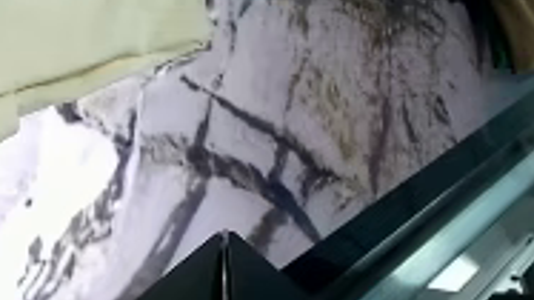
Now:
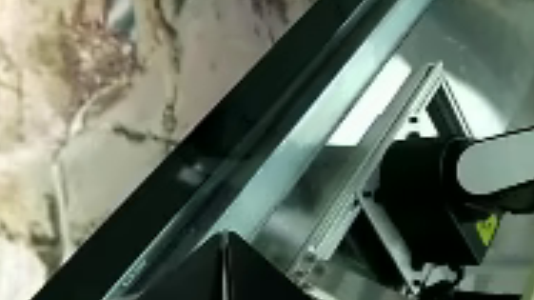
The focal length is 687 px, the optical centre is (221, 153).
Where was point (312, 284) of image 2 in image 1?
out of view
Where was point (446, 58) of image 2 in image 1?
out of view
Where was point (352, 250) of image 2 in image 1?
out of view
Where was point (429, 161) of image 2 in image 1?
out of view
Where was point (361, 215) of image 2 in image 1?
out of view
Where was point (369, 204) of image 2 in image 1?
out of view
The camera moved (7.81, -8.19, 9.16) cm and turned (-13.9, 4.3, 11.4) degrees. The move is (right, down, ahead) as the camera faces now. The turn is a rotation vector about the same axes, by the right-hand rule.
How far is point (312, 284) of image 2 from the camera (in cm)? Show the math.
Same point in image 1: out of view, so can't triangulate
Depth by eye: about 60.3 cm
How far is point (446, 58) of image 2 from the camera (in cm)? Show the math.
Same point in image 1: out of view, so can't triangulate
Depth by eye: about 86.5 cm
